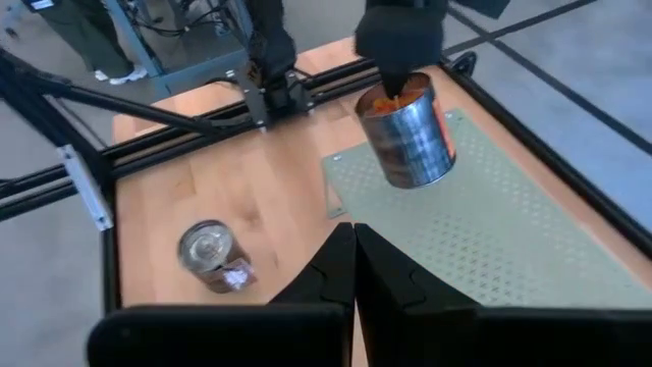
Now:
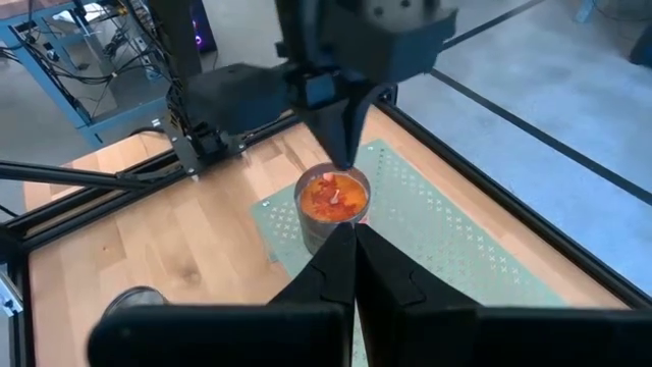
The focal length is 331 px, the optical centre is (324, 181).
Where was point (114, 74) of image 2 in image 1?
[187, 29]
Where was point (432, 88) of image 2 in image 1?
[505, 69]
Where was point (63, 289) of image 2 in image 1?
[143, 214]
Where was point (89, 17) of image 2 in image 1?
out of view
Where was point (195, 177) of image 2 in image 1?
[262, 129]
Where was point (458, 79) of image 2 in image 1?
[537, 61]
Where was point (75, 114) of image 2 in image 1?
[150, 64]
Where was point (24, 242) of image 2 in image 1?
[114, 169]
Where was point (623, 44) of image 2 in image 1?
out of view
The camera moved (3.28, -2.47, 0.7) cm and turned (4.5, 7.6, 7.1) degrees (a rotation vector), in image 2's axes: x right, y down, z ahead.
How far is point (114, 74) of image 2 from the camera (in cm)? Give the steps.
Match in image 1: (187, 29)
Lens distortion: small
Corrected for the turn = (187, 29) rotated by (-4.5, -7.6, -7.1) degrees = (120, 71)
Disparity in x = 120 - 114 = 6 px, too small to triangulate
Depth ≈ 195.3 cm
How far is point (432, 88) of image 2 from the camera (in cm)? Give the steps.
Match in image 1: (505, 69)
Lens distortion: small
Corrected for the turn = (505, 69) rotated by (-4.5, -7.6, -7.1) degrees = (436, 86)
Disparity in x = 436 - 432 = 4 px, too small to triangulate
Depth ≈ 215.9 cm
